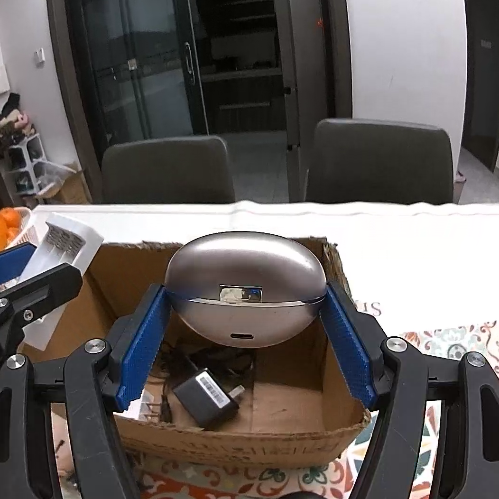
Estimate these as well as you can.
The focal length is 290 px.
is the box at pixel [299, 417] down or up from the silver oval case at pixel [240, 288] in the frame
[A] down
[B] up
[A] down
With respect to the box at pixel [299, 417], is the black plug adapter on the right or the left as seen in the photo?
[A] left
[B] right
[A] left
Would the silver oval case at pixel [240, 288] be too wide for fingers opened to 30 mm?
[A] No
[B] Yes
[B] Yes
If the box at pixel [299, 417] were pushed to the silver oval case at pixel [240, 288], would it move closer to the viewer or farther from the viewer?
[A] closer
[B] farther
[A] closer
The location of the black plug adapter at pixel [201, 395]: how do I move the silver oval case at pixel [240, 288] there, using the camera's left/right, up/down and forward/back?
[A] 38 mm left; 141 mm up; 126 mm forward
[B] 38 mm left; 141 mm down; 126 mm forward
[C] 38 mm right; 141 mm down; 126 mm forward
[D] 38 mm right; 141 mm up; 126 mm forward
[B] 38 mm left; 141 mm down; 126 mm forward
